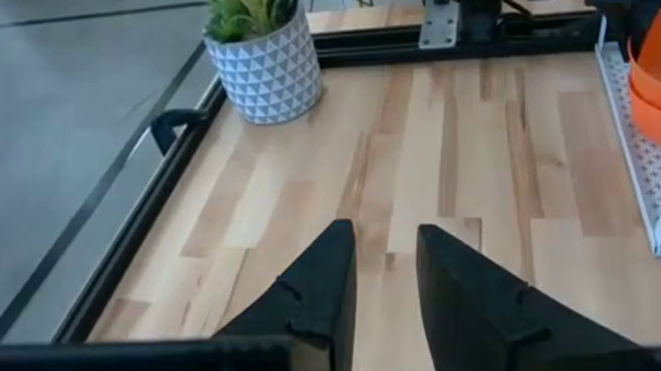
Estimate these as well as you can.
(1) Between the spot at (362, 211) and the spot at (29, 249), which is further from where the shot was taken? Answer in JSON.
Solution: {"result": "spot at (29, 249)"}
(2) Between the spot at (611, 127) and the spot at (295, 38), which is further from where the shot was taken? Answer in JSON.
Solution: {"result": "spot at (295, 38)"}
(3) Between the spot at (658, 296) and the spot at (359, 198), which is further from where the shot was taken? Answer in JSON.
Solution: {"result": "spot at (359, 198)"}
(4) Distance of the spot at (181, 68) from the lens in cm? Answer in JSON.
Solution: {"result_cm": 261.3}
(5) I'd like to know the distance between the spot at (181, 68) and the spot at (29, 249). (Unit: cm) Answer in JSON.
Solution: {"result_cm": 118.4}
